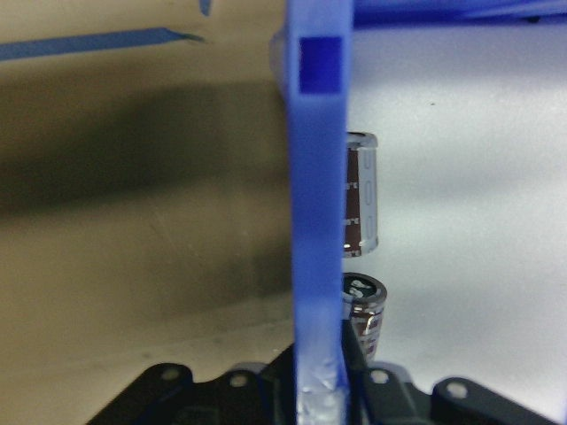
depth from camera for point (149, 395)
10.3 centimetres

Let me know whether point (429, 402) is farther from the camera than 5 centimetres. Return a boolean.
True

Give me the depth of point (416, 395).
10.6 centimetres

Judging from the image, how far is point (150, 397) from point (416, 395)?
6.8 centimetres

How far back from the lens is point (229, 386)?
10.7 centimetres

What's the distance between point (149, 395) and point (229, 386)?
2.0 centimetres

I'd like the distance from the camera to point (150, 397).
10.2 centimetres

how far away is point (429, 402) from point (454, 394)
0.6 centimetres

